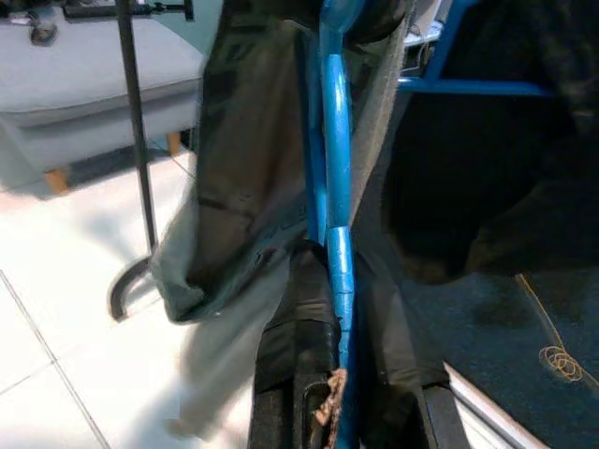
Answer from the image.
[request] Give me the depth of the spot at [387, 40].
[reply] 13.1 centimetres.
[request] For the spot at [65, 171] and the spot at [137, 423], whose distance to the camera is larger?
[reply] The spot at [65, 171].
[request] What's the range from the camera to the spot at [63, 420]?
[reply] 67.4 centimetres.
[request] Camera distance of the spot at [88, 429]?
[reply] 67.2 centimetres.
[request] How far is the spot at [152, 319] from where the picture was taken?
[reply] 83.4 centimetres.
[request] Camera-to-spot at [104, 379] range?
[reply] 73.4 centimetres.
